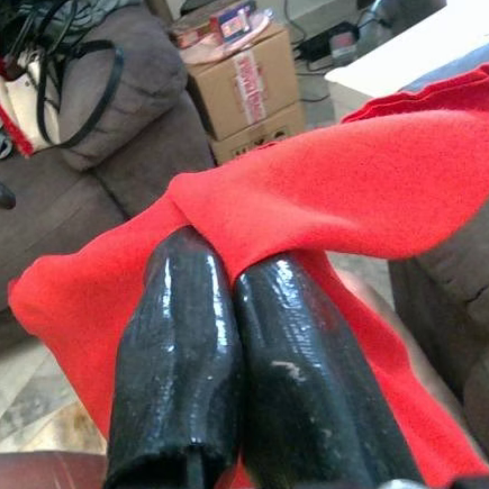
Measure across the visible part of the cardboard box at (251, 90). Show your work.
Real size ≈ 16.3 cm
Opposite edges: (233, 55), (265, 117)
Size in pixels = √((265 − 233)² + (117 − 55)²) = 70 px
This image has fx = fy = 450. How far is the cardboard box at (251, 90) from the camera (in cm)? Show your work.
Depth = focal length × real size ÷ size in pixels = 450 × 16.3 ÷ 70 = 104.8 cm
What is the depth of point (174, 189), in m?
0.095
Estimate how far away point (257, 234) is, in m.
0.074
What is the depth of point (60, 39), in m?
0.976
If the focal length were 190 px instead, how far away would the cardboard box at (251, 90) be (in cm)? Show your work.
Depth = focal length × real size ÷ size in pixels = 190 × 16.3 ÷ 70 = 44.2 cm
